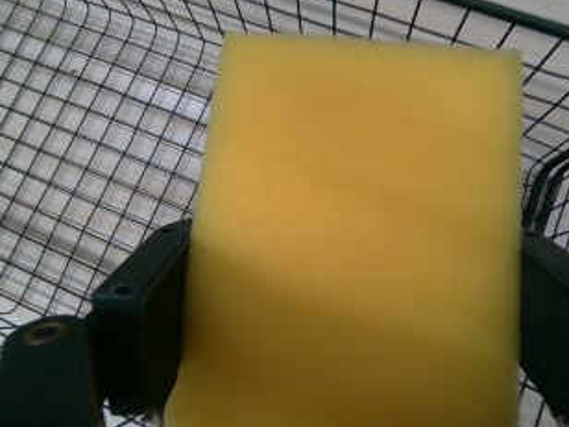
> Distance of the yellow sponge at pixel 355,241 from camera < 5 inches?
Yes
